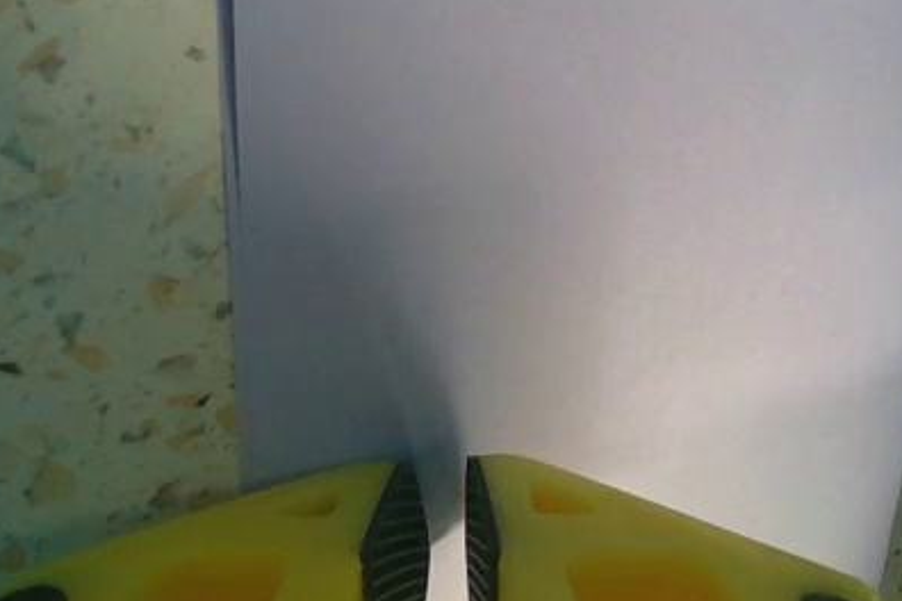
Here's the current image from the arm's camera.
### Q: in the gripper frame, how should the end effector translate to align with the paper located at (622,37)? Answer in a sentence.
Lining up the fingers on the paper located at (622,37) means moving them 20mm right and 43mm up.

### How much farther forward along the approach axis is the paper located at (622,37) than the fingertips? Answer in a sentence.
The axial distance from the jaws to the paper located at (622,37) is 22mm.

